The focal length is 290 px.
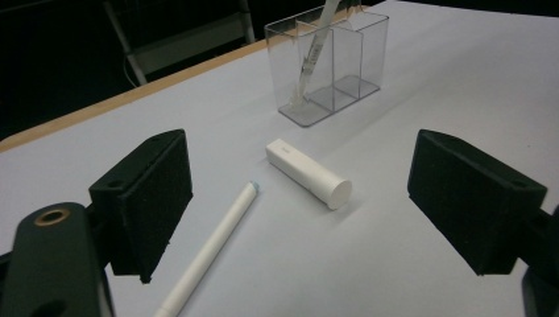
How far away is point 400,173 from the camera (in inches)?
10.03

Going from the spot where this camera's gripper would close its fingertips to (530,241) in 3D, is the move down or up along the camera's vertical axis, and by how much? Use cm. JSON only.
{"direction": "down", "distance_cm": 1.7}

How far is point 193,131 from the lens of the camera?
1.165 feet

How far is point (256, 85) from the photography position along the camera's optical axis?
1.403 ft

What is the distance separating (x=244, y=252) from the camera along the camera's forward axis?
0.216 m

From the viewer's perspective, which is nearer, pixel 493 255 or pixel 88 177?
pixel 493 255

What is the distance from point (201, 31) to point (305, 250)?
1.851 metres

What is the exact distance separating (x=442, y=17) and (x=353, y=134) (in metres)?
0.397

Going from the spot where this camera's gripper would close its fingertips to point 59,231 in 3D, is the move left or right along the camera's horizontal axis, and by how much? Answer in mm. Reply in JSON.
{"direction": "left", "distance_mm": 56}

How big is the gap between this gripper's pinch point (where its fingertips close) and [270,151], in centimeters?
16.4

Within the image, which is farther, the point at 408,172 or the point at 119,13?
the point at 119,13

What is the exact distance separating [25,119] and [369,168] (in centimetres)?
179.4

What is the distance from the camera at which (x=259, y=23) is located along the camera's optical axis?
8.048 ft

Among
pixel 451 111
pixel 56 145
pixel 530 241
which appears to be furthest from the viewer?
pixel 56 145

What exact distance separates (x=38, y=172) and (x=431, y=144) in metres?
0.413

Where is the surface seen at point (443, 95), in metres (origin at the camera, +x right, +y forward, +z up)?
(0.195, 0.339, 0.075)

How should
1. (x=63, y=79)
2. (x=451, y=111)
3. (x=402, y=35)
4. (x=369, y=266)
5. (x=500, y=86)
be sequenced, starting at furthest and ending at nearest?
(x=63, y=79), (x=402, y=35), (x=500, y=86), (x=451, y=111), (x=369, y=266)

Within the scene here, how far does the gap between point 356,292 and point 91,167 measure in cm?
31.2

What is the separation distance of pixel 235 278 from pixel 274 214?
60mm

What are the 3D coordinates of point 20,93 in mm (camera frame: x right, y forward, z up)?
(-1256, 1377, 318)

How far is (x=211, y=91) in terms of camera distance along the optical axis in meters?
0.430

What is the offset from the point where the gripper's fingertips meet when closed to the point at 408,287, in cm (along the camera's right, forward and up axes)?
(7.2, 6.9, -8.0)

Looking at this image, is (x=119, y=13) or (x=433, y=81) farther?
(x=119, y=13)

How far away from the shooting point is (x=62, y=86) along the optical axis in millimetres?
1484

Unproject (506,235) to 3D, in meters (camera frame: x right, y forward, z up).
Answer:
(0.056, 0.070, -0.019)

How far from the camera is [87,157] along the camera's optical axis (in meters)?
0.344

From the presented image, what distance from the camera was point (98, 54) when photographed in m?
1.529
